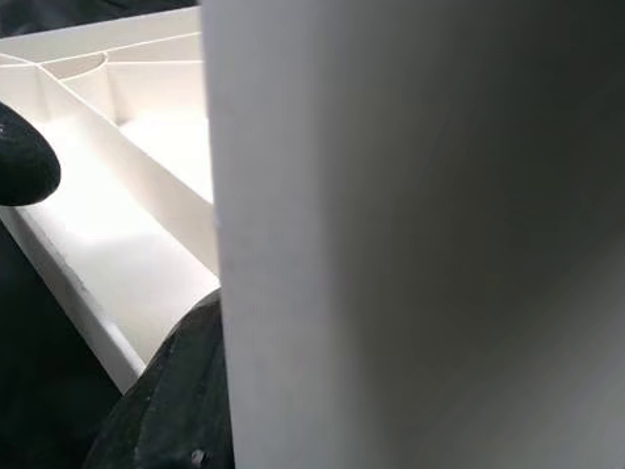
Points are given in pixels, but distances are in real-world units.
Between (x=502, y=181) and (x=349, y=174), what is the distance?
0.53 inches

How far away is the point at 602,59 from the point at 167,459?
2.18 inches

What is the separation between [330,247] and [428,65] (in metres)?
0.019

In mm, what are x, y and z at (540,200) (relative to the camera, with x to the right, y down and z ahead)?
(20, -3, 47)

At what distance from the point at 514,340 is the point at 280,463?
28 millimetres

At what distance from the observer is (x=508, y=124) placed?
0.146ft

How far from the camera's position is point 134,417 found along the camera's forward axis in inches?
2.40

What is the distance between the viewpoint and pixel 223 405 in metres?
0.061

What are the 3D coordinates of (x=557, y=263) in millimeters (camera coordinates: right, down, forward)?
(23, 3, 50)

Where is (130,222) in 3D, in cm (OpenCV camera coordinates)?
(-7.3, -0.5, 21.5)

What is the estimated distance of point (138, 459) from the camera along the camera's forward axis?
0.186 feet

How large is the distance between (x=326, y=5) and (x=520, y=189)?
0.075ft

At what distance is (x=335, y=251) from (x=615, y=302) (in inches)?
1.11

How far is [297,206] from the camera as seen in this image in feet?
0.172

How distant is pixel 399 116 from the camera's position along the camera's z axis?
4.6 centimetres

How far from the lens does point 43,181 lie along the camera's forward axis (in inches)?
4.87

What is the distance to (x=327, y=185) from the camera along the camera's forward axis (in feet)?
0.166

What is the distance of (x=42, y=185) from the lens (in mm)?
124
